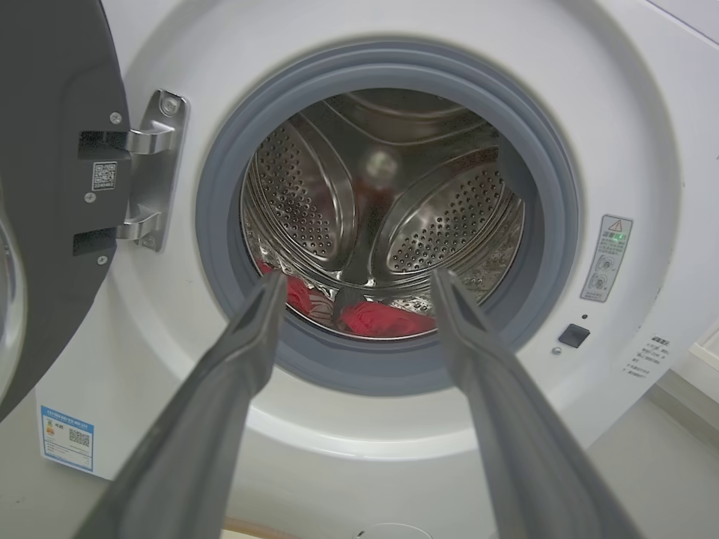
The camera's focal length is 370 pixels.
The distance from the camera to the surface at [104, 117] comes out to 9.2 inches.
From where the picture was taken, the surface at [52, 463] is about 20.3 inches away.
The depth gap between the surface at [207, 25] and the farther surface at [682, 383] is 45.9 inches.
The surface at [396, 235] lies at roughly 29.5 inches from the camera.
Measured point to point, the surface at [104, 117] and the surface at [236, 272] are 6.8 inches apart.
